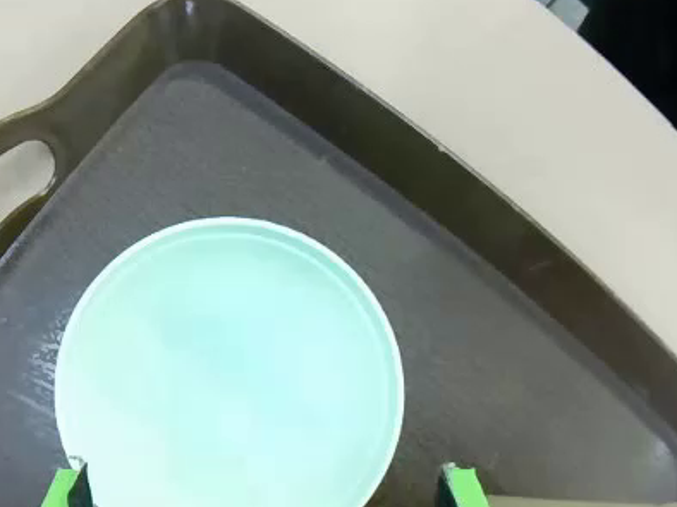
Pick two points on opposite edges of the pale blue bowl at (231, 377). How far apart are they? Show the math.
Actual size ≈ 11.3 cm
Edges: (55, 392), (402, 392)
Size in pixels = 402 − 55 = 347 px
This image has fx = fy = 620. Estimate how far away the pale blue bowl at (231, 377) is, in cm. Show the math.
Distance = focal length × actual size / size in pixels = 620 × 11.3 / 347 = 20.2 cm
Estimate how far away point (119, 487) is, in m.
0.189
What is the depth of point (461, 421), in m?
0.255
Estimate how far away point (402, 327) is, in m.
0.258
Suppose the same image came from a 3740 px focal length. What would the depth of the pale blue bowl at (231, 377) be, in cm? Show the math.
Distance = focal length × actual size / size in pixels = 3740 × 11.3 / 347 = 121.8 cm
